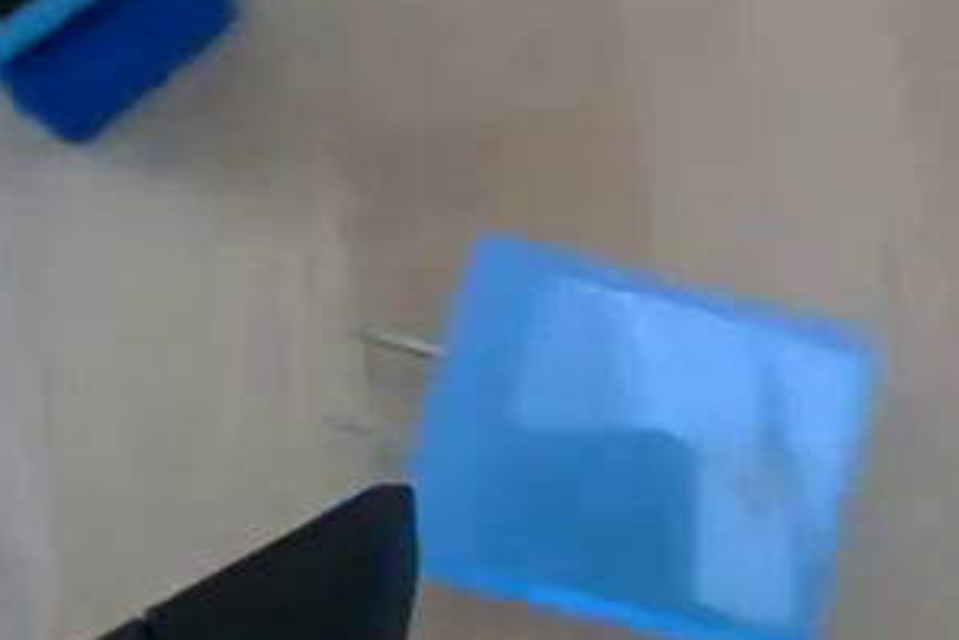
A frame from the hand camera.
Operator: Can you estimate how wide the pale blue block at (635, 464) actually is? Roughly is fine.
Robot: About 0.05 meters
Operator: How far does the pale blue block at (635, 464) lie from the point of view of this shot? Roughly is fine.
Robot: About 0.13 meters
